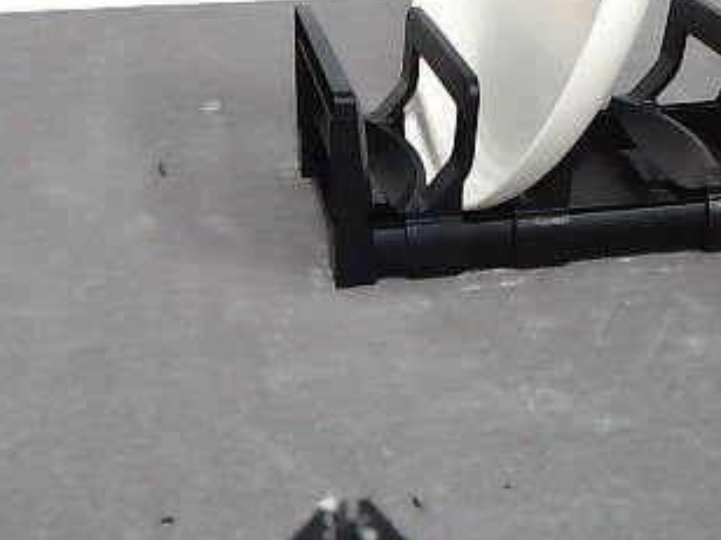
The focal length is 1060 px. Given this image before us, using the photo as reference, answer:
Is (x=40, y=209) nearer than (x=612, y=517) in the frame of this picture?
No

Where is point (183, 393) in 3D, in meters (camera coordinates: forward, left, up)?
(0.356, 0.060, -0.042)

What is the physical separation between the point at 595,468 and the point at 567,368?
2.09 inches

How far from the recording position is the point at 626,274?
427mm

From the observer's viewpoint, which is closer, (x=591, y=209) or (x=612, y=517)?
(x=612, y=517)

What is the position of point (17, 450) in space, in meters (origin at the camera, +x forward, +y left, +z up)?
(0.329, 0.107, -0.056)

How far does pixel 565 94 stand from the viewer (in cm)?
36.0

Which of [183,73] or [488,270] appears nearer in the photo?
[488,270]

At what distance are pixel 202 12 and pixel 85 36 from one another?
85 mm

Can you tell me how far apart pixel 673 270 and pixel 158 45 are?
0.370m

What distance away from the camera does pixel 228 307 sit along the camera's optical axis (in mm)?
404

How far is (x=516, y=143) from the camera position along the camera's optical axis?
0.398 metres

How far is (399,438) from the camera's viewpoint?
0.338m

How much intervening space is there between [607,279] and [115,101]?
29.7 centimetres

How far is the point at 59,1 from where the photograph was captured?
0.732 metres

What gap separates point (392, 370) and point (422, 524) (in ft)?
0.251

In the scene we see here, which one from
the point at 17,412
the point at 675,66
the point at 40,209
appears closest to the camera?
the point at 17,412

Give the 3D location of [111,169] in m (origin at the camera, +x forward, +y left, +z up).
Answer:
(0.510, 0.119, 0.048)

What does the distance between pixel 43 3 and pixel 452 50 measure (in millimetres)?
402

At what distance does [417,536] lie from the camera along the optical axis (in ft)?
0.981

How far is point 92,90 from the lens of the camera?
60.0 cm

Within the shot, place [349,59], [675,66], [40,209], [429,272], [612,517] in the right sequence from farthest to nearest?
[349,59] → [675,66] → [40,209] → [429,272] → [612,517]

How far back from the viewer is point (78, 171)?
507 millimetres
